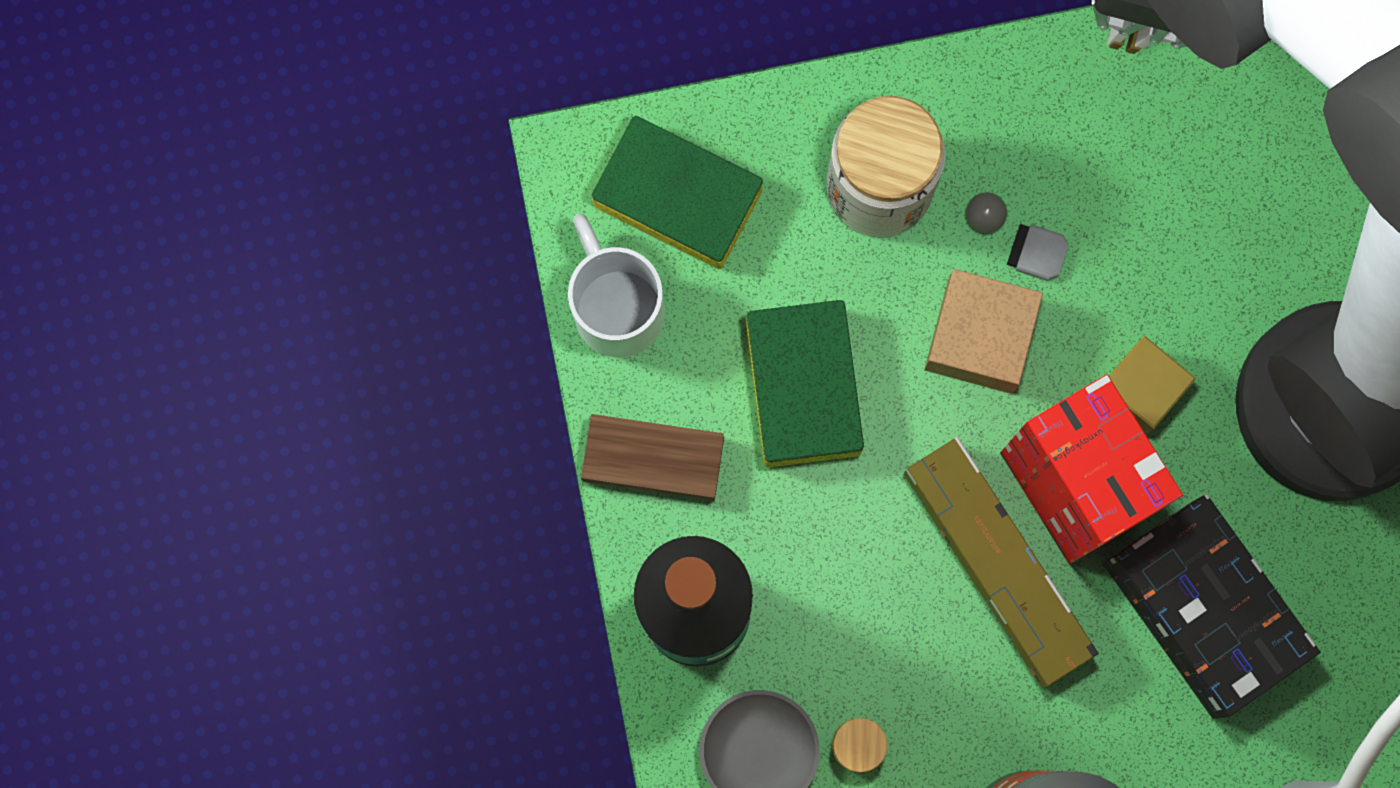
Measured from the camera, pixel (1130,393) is 174 cm away.
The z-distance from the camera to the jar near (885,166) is 169 cm.
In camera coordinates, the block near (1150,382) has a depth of 174 cm.
